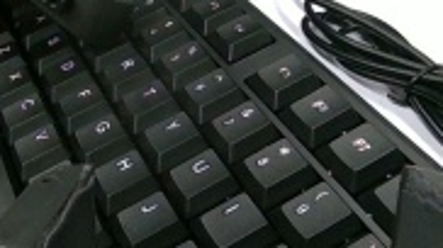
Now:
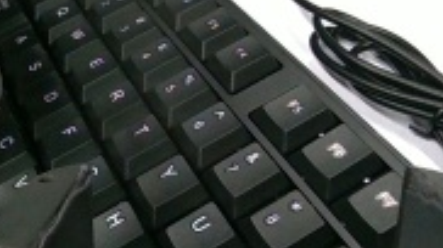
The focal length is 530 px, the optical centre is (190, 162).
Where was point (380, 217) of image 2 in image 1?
[356, 159]
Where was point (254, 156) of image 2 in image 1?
[248, 112]
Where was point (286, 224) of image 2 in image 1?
[274, 165]
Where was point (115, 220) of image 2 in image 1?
[125, 164]
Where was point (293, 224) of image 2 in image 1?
[280, 166]
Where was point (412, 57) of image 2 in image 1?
[391, 35]
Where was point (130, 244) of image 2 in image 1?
[136, 185]
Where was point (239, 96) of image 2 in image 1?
[236, 64]
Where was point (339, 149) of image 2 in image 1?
[323, 105]
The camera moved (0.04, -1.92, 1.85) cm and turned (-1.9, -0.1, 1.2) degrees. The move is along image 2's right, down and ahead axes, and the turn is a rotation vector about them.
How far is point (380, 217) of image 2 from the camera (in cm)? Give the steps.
In image 1: (356, 159)
Lens distortion: small
Corrected for the turn = (356, 159) rotated by (1.9, 0.1, -1.2) degrees = (357, 138)
Disparity in y = 138 - 217 = -79 px
Pixels from centre = 138 - 162 = -24 px
Depth = (focal length × move down - pixels from centre × move ahead) / disparity = (530 × (-1.92) - (-24) × 1.85) / (-79) = (-1017.6 - (-44.4)) / (-79) = -973.2 / (-79) = 12.3 cm
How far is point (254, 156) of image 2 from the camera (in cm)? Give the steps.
In image 1: (248, 112)
Lens distortion: small
Corrected for the turn = (248, 112) rotated by (1.9, 0.1, -1.2) degrees = (248, 93)
Disparity in y = 93 - 156 = -63 px
Pixels from centre = 93 - 162 = -69 px
Depth = (focal length × move down - pixels from centre × move ahead) / disparity = (530 × (-1.92) - (-69) × 1.85) / (-63) = (-1017.6 - (-127.65)) / (-63) = -889.95 / (-63) = 14.1 cm
